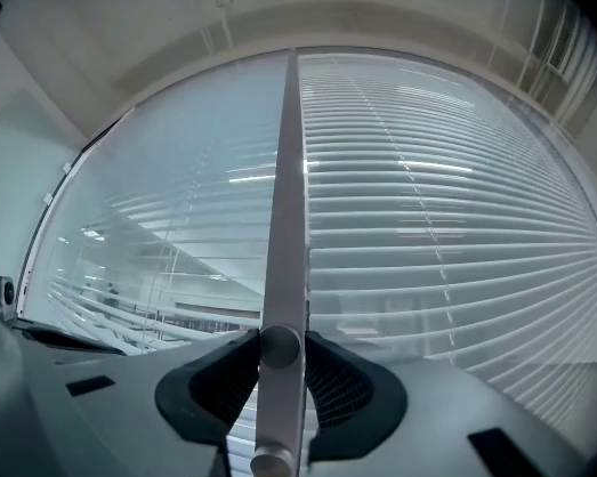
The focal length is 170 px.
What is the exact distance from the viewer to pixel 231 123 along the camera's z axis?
310mm

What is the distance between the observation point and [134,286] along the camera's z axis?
16.9 centimetres

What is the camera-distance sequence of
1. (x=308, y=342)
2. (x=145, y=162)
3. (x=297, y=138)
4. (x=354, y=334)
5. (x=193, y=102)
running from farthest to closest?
(x=193, y=102), (x=145, y=162), (x=297, y=138), (x=354, y=334), (x=308, y=342)

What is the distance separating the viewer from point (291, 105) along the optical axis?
0.268 m

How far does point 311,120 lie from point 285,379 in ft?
1.109

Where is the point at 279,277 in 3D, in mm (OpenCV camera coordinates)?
(-15, 32, 136)

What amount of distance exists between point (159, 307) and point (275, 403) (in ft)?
0.553

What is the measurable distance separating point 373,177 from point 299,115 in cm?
15.6

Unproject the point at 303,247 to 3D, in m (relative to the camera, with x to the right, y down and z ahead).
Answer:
(0.004, 0.007, 0.146)

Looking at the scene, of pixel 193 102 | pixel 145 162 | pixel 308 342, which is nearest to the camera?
pixel 308 342

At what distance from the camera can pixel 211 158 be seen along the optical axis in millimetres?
259

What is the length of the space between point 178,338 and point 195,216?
0.516ft

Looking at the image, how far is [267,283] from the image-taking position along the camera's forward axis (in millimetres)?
135

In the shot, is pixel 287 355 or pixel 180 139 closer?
pixel 287 355

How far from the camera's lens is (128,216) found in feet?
0.741

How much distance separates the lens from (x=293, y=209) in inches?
6.44

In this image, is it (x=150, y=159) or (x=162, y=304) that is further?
(x=150, y=159)

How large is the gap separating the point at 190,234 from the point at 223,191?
0.251 feet

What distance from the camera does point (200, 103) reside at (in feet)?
1.338

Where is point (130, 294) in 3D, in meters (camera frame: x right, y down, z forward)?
(-0.227, 0.077, 0.164)

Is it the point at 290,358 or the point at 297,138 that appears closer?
the point at 290,358

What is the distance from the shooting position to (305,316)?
0.427 ft

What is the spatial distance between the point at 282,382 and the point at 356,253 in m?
0.125
